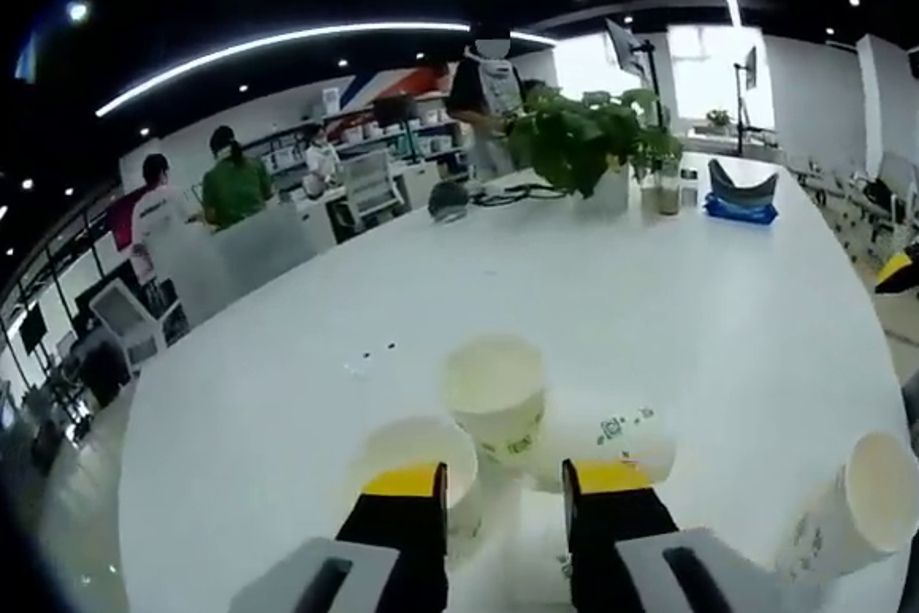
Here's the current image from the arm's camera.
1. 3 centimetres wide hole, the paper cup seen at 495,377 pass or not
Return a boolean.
False
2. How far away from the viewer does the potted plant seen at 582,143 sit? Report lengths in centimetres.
It's roughly 58.1 centimetres from the lens.
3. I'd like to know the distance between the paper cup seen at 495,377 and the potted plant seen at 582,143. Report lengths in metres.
Approximately 0.543 metres.
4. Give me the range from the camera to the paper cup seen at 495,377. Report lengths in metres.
That's 0.208 metres.
